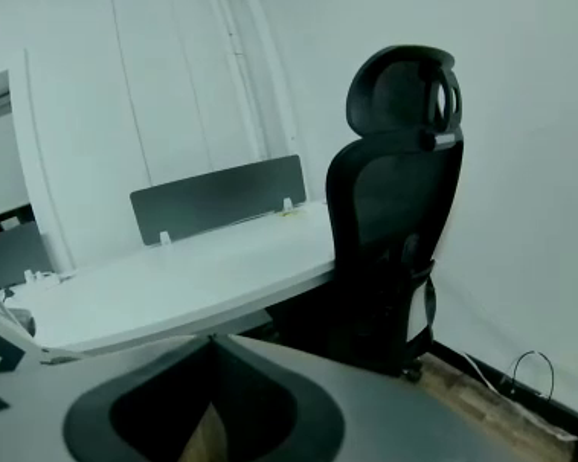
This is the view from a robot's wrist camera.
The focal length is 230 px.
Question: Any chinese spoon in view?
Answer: no

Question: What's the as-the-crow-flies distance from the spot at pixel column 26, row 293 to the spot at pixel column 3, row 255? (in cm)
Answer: Roughly 29.8 cm in a straight line.

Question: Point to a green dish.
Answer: I can't tell, because I don't see any green dish.

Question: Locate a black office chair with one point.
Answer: column 395, row 237

